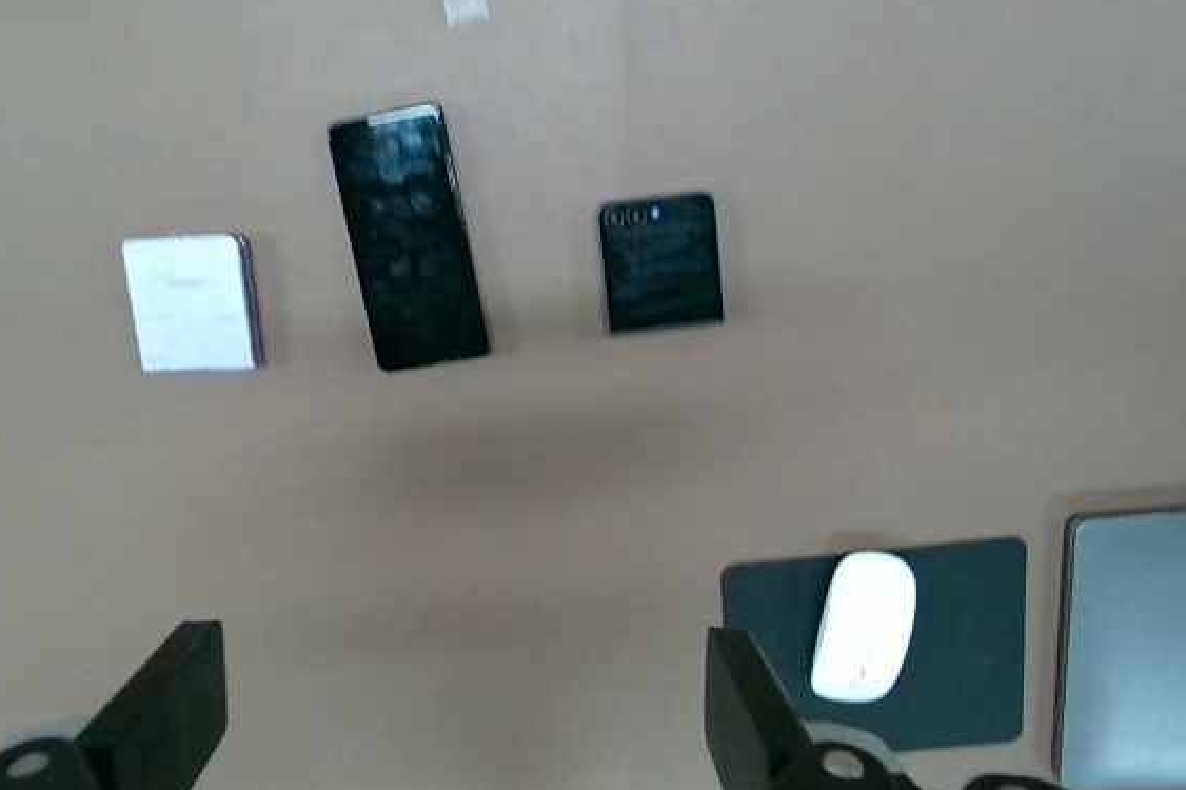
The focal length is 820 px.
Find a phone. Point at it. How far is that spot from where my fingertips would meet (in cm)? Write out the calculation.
Where the fingertips would meet: pixel (467, 644), depth ≈ 16.4 cm
Phone: pixel (392, 156), depth ≈ 48.6 cm
Forward = object depth - fingertip depth = 48.6 - 16.4 = 32.2 cm
Right of the fingertips ≈ -6.4 cm
Down from the fingertips ≈ -16.9 cm
Straight-line distance = √(forward² + right² + down²) = √(32.2² + (-6.4)² + (-16.9)²) = 36.9 cm
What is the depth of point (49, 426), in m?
0.54
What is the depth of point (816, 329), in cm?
51.4
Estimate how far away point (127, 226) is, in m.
0.51
